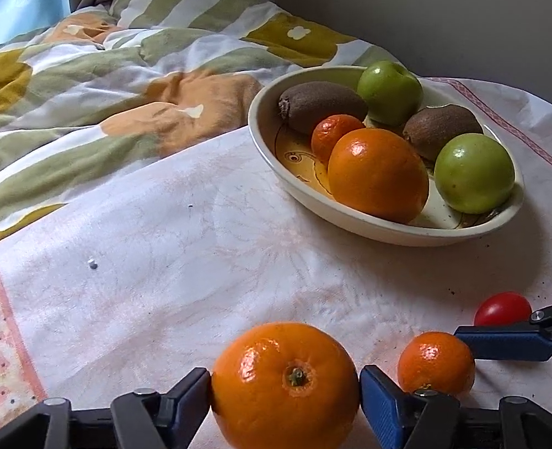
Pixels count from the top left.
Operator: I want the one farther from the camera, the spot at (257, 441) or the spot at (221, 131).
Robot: spot at (221, 131)
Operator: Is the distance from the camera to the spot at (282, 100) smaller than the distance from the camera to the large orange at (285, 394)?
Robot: No.
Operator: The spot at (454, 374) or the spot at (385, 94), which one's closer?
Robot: spot at (454, 374)
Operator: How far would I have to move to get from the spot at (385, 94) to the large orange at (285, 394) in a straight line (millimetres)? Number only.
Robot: 247
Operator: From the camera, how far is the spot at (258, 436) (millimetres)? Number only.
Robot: 125
